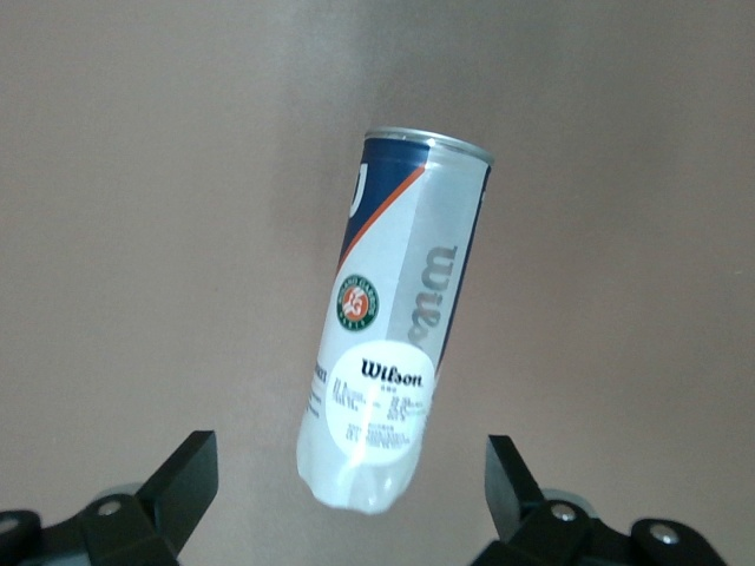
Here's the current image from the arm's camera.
Q: wondering how long the can is
(in centimeters) Digits only.
A: 21.0
Q: I want to know how far the can is from the camera. (in centimeters) Digits only.
A: 22.8
Q: How far should the jaws open to grab the can (centimeters)? Digits only.
A: 6.7
